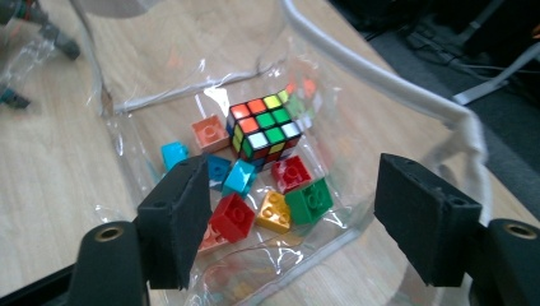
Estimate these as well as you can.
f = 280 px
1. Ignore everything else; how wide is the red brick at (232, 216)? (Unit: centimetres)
3.7 centimetres
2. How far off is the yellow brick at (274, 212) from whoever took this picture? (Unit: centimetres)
27.0 centimetres
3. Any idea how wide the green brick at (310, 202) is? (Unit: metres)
0.041 metres
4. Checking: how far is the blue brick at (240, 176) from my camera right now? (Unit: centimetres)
26.3 centimetres
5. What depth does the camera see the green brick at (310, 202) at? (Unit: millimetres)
261 millimetres
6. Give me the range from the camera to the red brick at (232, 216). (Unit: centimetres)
24.3 centimetres
